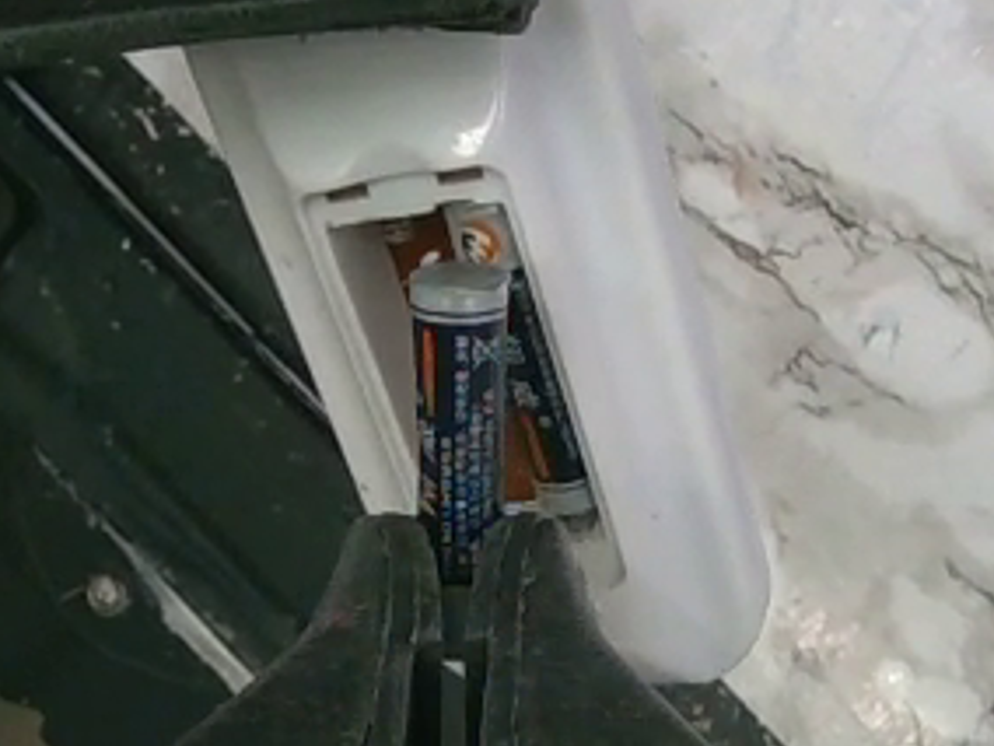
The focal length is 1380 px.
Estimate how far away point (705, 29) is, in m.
0.33
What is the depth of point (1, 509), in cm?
37.9
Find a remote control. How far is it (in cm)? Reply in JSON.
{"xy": [663, 362], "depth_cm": 15.3}
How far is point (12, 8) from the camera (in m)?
0.13
